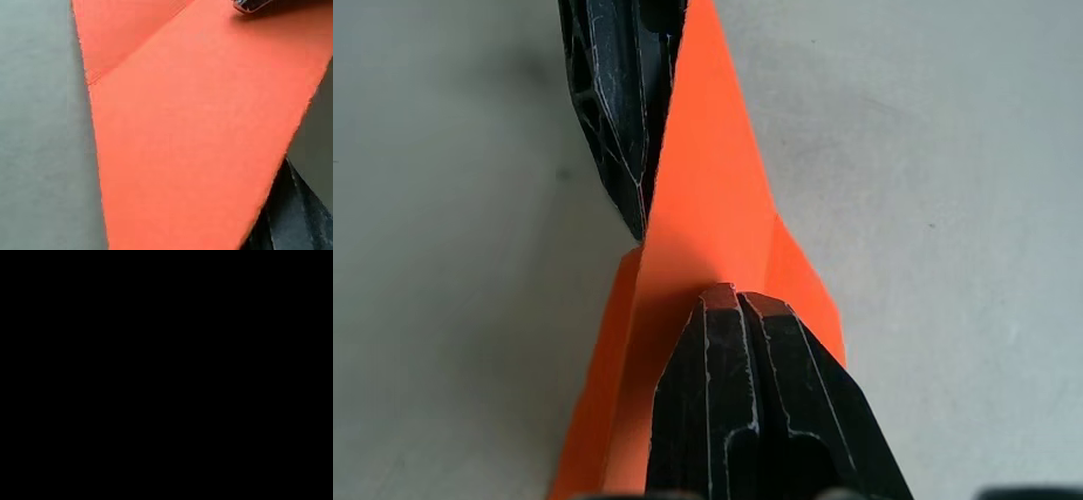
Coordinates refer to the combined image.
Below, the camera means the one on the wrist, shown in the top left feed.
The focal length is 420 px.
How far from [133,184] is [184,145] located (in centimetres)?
1.3

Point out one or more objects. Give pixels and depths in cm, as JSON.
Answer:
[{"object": "paper", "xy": [183, 163], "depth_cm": 7.7}]

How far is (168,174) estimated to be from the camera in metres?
0.079

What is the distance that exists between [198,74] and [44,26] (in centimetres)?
5.0

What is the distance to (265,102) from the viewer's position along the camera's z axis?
0.080m

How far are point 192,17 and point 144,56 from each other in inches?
0.68

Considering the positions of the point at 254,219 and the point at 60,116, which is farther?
the point at 60,116

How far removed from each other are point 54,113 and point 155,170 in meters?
0.038

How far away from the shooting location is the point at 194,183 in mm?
73

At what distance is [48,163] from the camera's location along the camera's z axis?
0.101m

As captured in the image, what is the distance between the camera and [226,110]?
0.082m

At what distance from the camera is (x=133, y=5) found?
12.2 cm

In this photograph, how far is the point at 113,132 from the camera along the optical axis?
0.098m

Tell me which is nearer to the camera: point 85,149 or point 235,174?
point 235,174

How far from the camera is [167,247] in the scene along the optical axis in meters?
0.070

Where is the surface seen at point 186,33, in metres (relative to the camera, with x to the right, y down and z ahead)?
(0.005, -0.024, 0.108)

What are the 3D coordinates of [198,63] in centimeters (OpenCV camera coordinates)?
(0.7, -1.4, 9.7)
